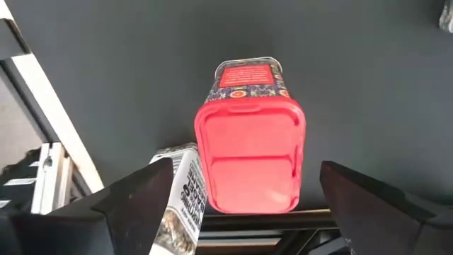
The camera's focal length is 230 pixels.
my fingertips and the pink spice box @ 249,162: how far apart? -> 6 mm in a straight line.
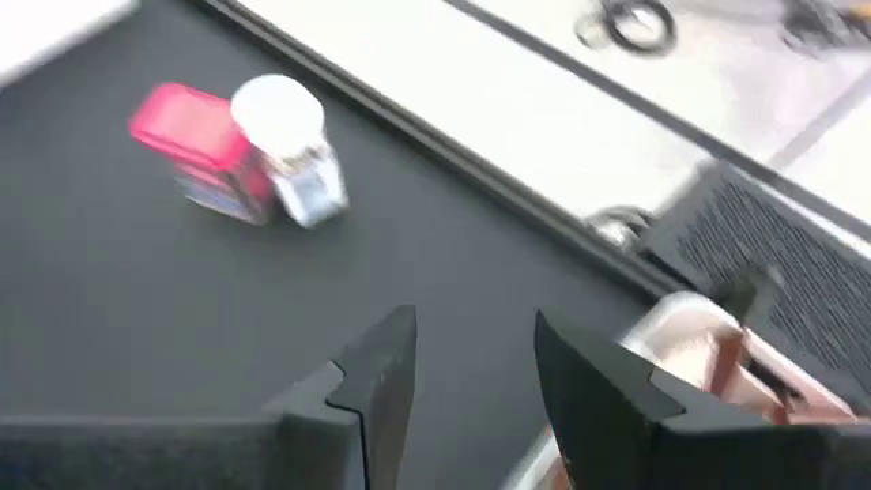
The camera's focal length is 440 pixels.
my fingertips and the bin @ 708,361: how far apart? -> 165 mm in a straight line.
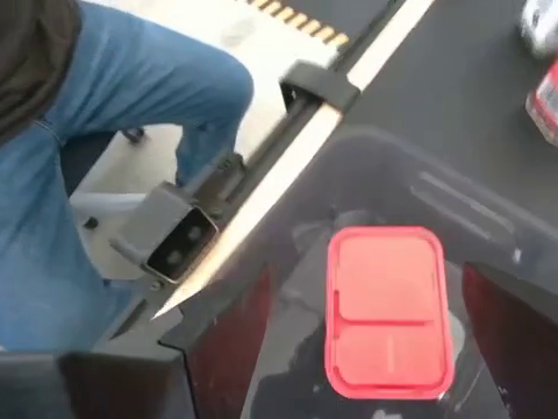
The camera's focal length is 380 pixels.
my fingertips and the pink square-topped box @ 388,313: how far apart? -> 43 mm in a straight line.
